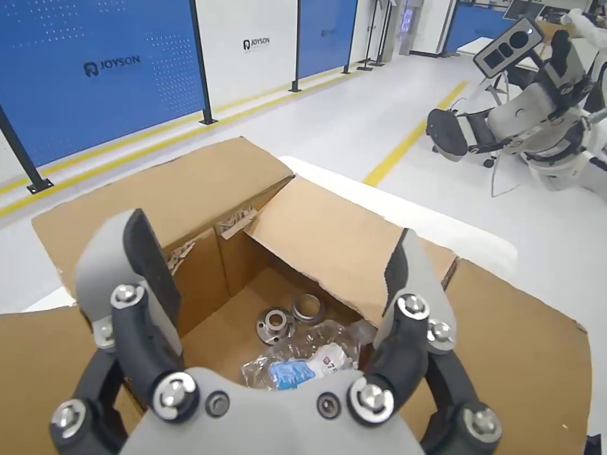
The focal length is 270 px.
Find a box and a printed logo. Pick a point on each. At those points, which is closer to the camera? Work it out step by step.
Box: pixel (246, 233), depth ~ 35.5 cm
Printed logo: pixel (90, 68), depth ~ 170.2 cm
Depths: 35.5 < 170.2
Answer: box
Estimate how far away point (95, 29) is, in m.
1.626
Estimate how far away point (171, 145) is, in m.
2.266
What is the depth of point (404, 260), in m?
0.105
